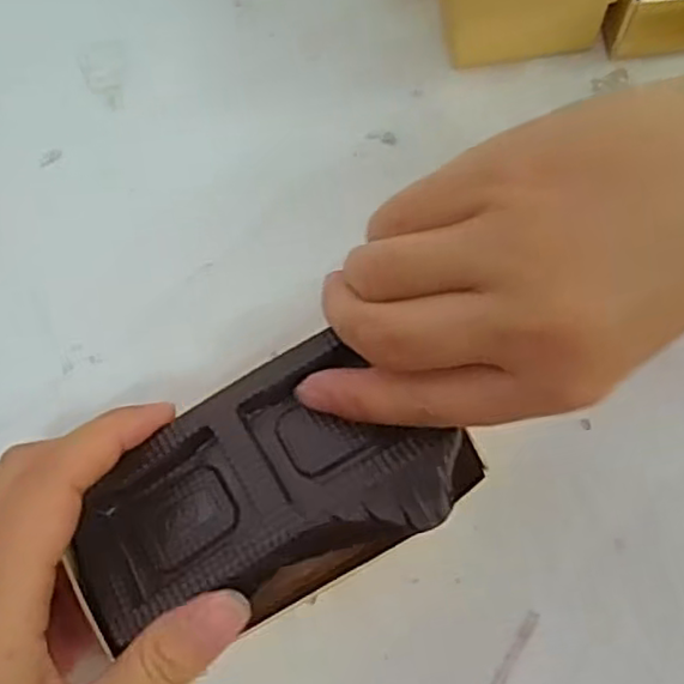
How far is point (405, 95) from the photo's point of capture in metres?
0.299

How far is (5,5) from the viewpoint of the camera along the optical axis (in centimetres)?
32.0

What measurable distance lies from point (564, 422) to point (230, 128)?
0.523 ft

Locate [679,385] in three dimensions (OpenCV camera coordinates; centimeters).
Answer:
(11.4, 1.5, 26.2)

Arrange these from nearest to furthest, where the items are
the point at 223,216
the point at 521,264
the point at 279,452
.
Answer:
the point at 521,264 → the point at 279,452 → the point at 223,216

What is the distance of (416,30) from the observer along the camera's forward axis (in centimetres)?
30.5

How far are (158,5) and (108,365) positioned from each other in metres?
0.140

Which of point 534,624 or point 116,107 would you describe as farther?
point 116,107

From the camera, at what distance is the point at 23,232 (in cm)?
28.9

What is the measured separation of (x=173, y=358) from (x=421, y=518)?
10.7 centimetres

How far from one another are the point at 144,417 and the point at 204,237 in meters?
0.086

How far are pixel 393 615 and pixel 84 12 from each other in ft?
0.811

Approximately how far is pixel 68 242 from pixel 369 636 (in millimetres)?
169

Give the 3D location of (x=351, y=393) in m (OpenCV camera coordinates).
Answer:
(0.003, 0.014, 0.212)

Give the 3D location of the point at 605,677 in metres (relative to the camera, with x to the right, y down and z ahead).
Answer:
(0.082, 0.104, 0.233)

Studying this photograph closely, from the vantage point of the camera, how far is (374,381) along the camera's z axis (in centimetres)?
21.0

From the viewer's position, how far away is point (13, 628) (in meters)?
0.191

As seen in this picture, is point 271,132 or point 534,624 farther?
point 271,132

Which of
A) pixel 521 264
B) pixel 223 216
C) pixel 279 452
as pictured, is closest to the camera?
pixel 521 264

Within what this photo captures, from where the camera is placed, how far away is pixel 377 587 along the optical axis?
0.248 m

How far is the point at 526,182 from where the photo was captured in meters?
0.181

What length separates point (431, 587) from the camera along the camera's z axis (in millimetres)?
247

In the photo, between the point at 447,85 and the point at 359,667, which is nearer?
the point at 359,667
